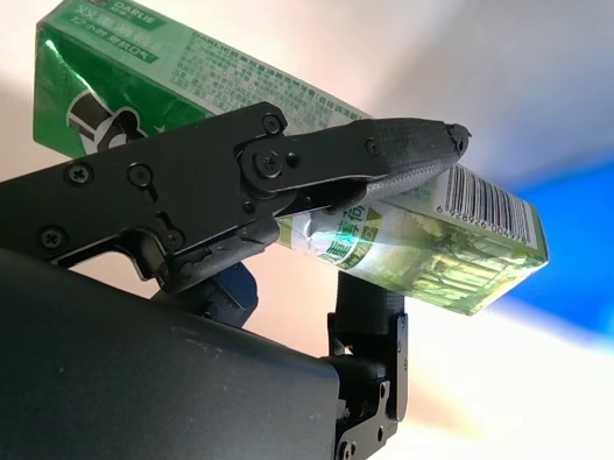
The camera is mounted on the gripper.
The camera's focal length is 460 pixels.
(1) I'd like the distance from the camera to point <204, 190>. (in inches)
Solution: Its depth is about 3.1 in.
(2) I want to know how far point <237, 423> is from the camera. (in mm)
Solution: It's roughly 72 mm from the lens.
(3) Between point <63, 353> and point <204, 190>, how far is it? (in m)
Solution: I'd say 0.035 m.
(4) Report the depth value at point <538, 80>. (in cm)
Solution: Roughly 18.5 cm.
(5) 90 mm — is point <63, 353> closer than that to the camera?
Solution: yes
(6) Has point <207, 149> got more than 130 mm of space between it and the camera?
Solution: no
